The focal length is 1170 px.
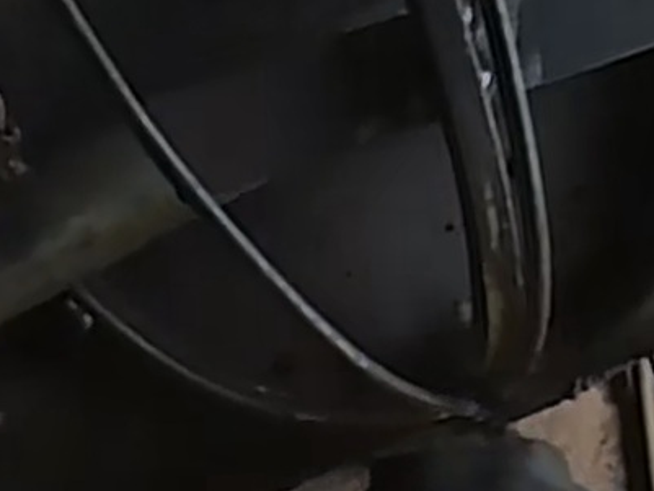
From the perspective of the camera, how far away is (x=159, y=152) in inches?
10.14

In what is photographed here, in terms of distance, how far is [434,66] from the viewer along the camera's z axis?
261mm

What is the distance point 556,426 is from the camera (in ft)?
4.09

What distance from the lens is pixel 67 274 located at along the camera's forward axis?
29.9 cm

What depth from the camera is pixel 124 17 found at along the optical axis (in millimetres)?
361

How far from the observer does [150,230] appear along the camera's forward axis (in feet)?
1.00

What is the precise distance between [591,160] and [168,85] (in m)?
0.13

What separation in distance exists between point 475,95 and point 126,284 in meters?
0.13

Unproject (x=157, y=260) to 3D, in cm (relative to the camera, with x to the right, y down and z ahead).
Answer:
(-5.0, 0.4, 34.5)

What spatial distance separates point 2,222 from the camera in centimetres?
30.2

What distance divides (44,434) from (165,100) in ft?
0.36

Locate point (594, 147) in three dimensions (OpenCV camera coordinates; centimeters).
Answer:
(8.1, -3.0, 35.7)

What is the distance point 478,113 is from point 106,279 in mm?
130

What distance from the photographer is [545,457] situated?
642 mm

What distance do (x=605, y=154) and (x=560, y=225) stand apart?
0.03 metres

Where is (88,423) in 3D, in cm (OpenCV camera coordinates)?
(-7.1, 5.3, 34.8)

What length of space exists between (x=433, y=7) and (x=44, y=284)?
121 mm

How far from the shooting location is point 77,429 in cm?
34.7
